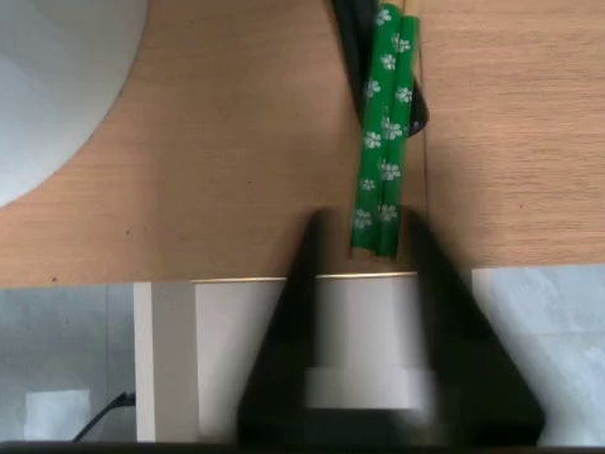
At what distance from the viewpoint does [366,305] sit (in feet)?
1.784

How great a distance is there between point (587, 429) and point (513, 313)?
30.5 cm

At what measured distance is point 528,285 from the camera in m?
0.849

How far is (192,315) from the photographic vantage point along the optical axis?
1.785 feet

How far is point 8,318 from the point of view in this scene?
927mm

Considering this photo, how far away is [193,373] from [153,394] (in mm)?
117

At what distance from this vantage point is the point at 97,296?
3.001 feet

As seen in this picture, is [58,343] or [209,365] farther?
[58,343]

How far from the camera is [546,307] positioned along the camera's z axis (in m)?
0.846

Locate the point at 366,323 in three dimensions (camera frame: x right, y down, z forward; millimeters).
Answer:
(85, 128, 543)

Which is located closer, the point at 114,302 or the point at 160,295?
the point at 160,295

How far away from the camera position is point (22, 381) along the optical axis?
3.024 ft

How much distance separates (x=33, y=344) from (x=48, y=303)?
94 mm

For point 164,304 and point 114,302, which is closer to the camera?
point 164,304

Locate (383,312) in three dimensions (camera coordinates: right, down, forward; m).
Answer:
(0.109, 0.113, 0.543)

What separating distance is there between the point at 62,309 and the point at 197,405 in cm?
52.7

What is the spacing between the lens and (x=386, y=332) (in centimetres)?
54.2

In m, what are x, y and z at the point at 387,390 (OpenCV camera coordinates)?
(0.114, 0.217, 0.541)

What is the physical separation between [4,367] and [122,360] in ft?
0.833

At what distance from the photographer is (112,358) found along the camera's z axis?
0.908m

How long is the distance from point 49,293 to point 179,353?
22.71 inches
